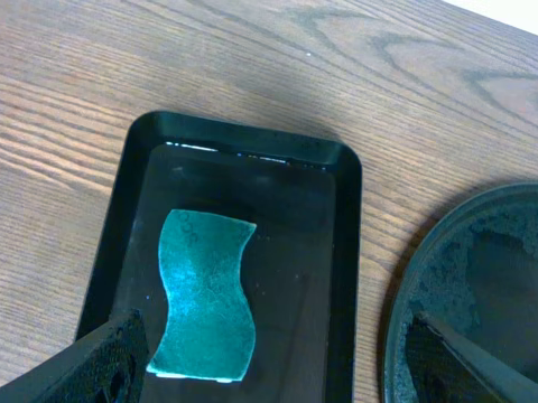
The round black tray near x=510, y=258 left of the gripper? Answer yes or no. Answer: No.
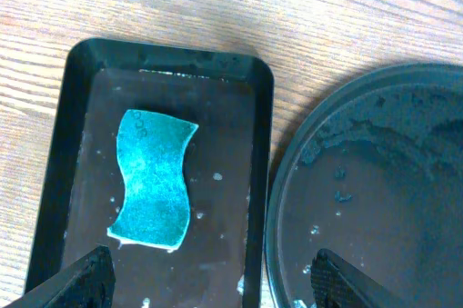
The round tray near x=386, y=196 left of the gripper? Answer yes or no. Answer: No.
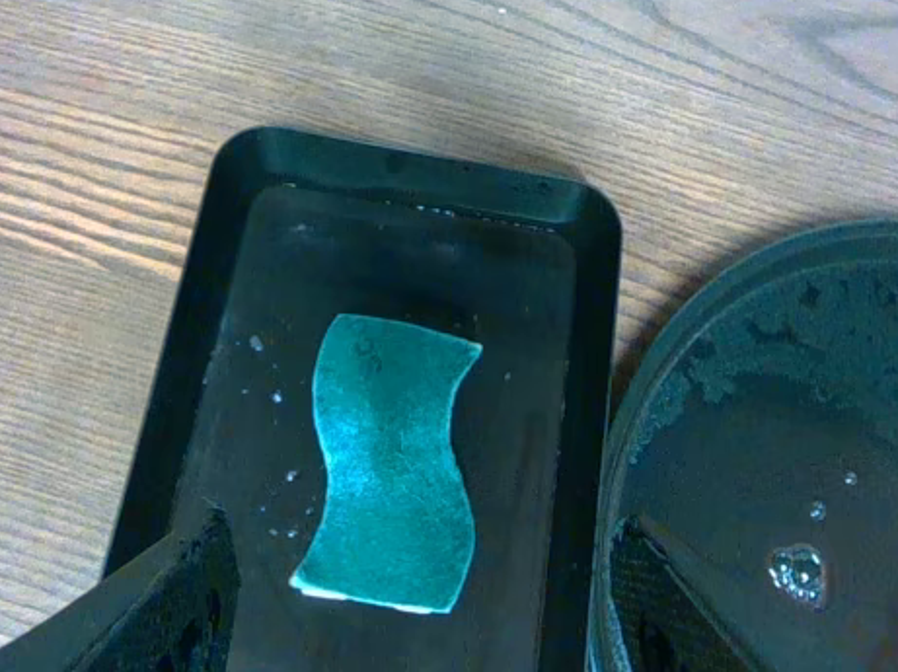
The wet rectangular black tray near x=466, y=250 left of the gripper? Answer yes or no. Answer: No.
